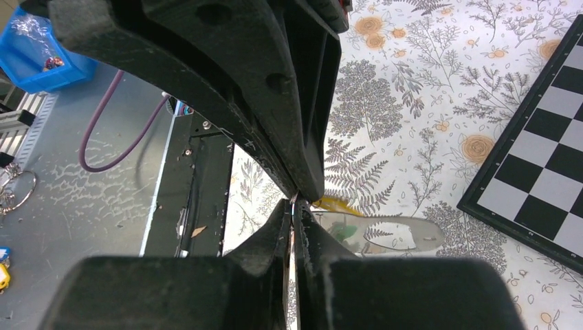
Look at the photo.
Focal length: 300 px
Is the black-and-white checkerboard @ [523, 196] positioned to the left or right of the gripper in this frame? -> right
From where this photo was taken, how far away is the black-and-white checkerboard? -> 30.9 cm
